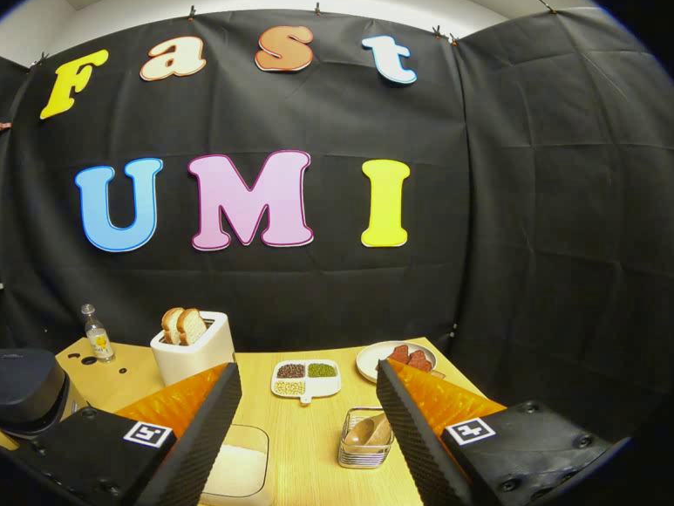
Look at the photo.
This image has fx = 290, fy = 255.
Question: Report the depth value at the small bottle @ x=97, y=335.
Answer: 0.52m

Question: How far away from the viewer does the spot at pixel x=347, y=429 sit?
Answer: 0.36m

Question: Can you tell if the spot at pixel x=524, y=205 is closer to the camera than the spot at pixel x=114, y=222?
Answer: No

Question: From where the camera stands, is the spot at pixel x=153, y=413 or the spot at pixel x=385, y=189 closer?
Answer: The spot at pixel x=153, y=413

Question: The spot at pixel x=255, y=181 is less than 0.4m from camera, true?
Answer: No

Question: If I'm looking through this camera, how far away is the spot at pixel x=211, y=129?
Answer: 0.71m

